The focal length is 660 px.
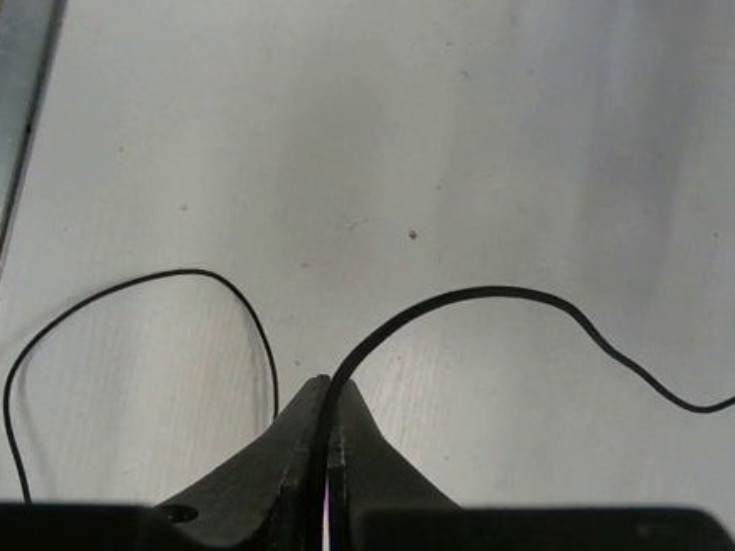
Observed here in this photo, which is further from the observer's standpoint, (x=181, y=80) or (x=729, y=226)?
(x=729, y=226)

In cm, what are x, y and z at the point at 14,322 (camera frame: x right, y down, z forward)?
(-15.5, 2.1, 28.5)

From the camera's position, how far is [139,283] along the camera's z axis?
1.004 ft

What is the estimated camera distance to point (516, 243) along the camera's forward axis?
1.276 ft

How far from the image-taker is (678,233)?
0.439 m

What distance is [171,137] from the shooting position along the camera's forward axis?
0.316 m

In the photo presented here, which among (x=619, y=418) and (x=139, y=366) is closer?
(x=139, y=366)

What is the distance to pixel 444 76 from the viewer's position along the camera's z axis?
0.375 metres

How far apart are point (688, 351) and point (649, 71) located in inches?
7.26

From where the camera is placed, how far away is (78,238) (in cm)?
29.7

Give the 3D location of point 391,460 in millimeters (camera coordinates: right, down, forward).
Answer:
(4, 27, 94)

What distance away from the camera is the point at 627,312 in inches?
16.51

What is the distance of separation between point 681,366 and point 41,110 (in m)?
0.404

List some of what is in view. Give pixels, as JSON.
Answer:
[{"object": "cord", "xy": [493, 294]}]

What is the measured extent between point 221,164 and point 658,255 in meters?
0.284

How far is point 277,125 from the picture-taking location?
336mm

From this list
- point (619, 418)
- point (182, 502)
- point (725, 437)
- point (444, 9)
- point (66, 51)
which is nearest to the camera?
point (182, 502)

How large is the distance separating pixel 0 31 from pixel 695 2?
0.419 metres
